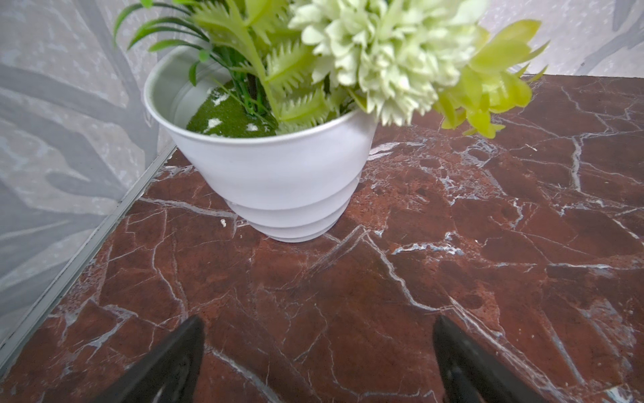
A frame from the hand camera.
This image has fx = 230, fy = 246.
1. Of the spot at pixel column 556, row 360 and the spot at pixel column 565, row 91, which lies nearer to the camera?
spot at pixel column 556, row 360
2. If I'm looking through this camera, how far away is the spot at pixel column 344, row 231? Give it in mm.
193
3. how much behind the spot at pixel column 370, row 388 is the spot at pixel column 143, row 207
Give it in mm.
85
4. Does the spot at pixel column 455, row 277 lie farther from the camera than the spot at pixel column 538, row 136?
No.
